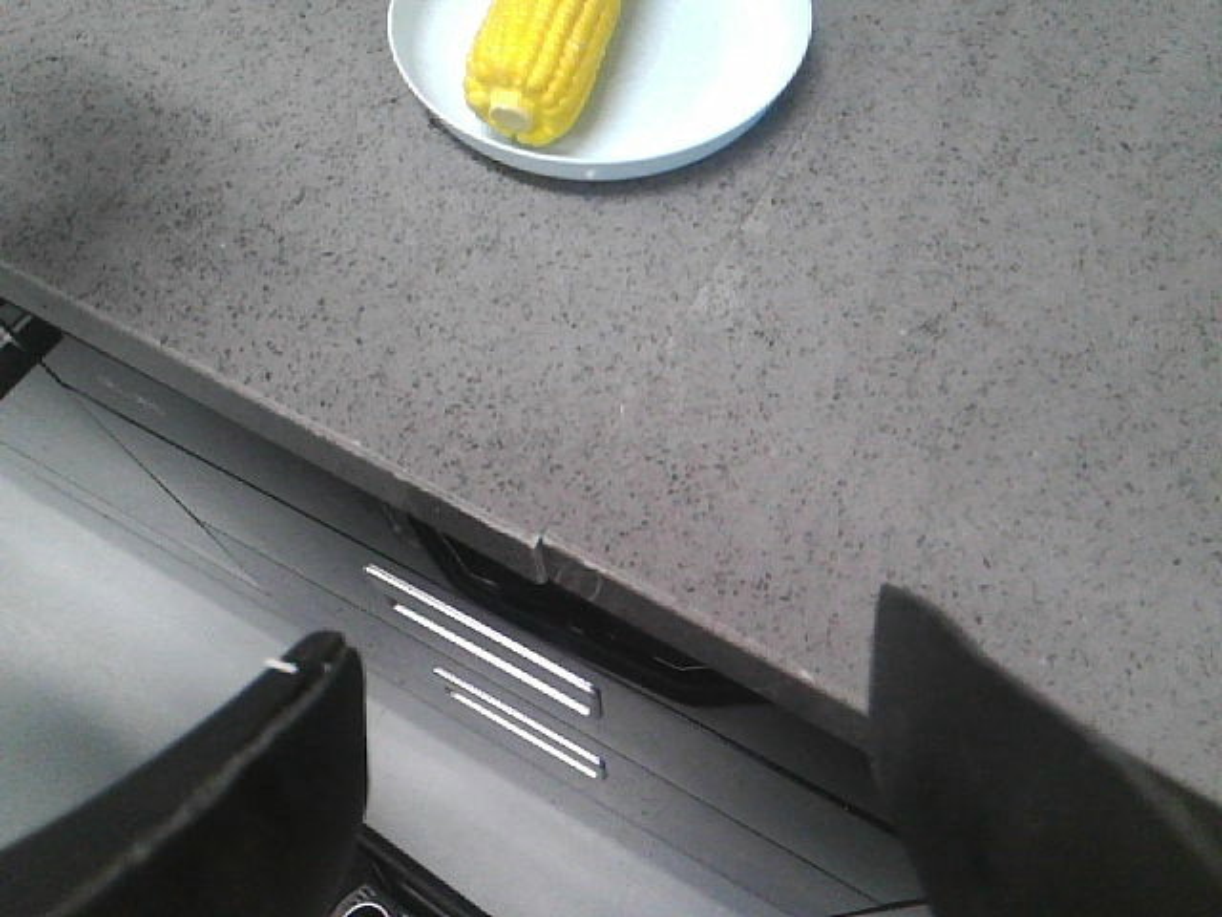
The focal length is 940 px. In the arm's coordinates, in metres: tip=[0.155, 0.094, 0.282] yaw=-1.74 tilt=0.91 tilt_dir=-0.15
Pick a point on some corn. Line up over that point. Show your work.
Corn: pixel (537, 52)
Spot straight below the gripper: (644, 878)
Gap right in the picture ≈ -0.031 m
Gap up in the picture ≈ 0.285 m
Picture right, in the arm's axes = (cos(yaw), sin(yaw)) = (cos(-1.74), sin(-1.74)) = (-0.168, -0.986)
Picture up, in the arm's axes = (-sin(yaw), cos(yaw)) = (0.986, -0.168)
Move = gap right * picture right + gap up * picture up = -0.031 * (-0.168, -0.986) + 0.285 * (0.986, -0.168) = (0.286, -0.017) m
New position = tip + move = (0.155, 0.094) + (0.286, -0.017) = (0.441, 0.077) m
Distance to move = sqrt(0.286^2 + (-0.017)^2) = 0.287 m
Lined up before moving (within 0.02 m)? 0.287 >= 0.02, so no
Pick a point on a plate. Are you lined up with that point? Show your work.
Plate: pixel (694, 67)
Spot straight below the gripper: (644, 878)
Gap right in the picture ≈ 0.033 m
Gap up in the picture ≈ 0.326 m
Picture right, in the arm's axes = (cos(yaw), sin(yaw)) = (cos(-1.74), sin(-1.74)) = (-0.168, -0.986)
Picture up, in the arm's axes = (-sin(yaw), cos(yaw)) = (0.986, -0.168)
Move = gap right * picture right + gap up * picture up = 0.033 * (-0.168, -0.986) + 0.326 * (0.986, -0.168) = (0.316, -0.087) m
New position = tip + move = (0.155, 0.094) + (0.316, -0.087) = (0.471, 0.007) m
Distance to move = sqrt(0.316^2 + (-0.087)^2) = 0.328 m
Lined up (within 0.02 m)? 0.328 >= 0.02, so no
